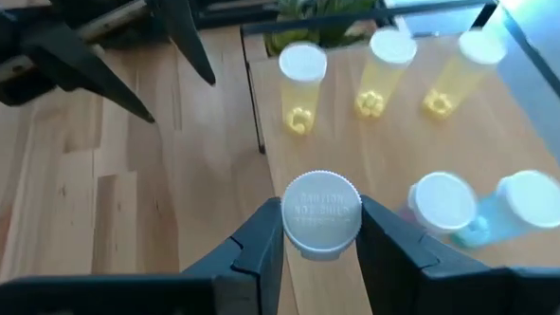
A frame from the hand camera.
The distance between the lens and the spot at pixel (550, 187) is 13.1 cm.
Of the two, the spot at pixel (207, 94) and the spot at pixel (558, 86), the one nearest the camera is the spot at pixel (207, 94).
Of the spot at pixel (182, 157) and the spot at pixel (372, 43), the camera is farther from the spot at pixel (182, 157).
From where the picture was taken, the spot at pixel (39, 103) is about 40.9 cm away.
